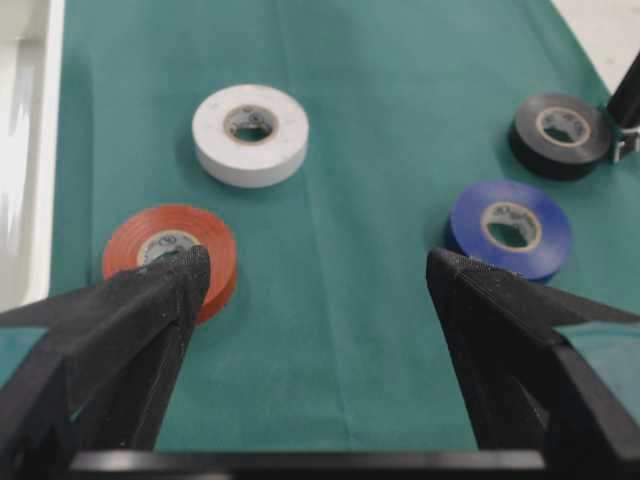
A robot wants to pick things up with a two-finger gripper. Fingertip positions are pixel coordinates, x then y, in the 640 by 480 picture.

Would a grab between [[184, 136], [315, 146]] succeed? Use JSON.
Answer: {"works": true}

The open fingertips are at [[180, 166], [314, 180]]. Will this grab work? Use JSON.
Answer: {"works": false, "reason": "slips"}

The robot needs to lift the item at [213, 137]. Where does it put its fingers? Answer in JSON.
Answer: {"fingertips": [[183, 139], [316, 142]]}

